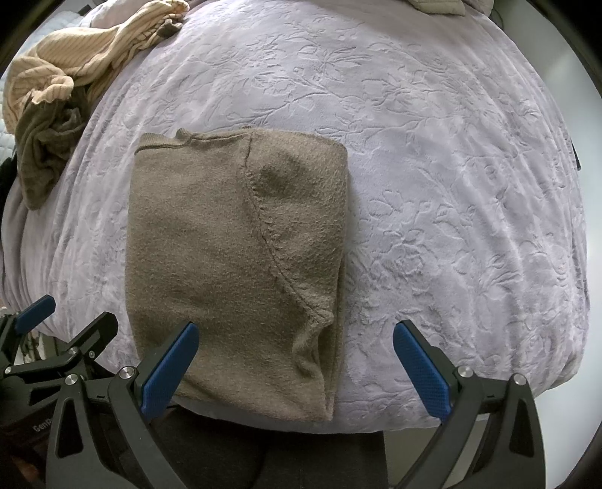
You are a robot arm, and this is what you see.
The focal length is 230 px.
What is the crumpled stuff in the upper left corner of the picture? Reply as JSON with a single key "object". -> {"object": "crumpled clothing or fabric"}
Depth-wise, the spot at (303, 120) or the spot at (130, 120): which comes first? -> the spot at (303, 120)
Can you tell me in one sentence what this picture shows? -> A wide-angle view from above shows black gripper jaws with blue pads in front of a bed with a pale embossed cover, with a folded brownish cloth item lying on it and crumpled fabric off to one side.
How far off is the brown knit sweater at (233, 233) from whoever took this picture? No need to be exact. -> 0.19 m
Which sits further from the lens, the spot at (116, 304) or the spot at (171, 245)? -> the spot at (116, 304)
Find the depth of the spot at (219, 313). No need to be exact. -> 0.19 m
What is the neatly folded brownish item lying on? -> a pale, floral-embossed bed cover
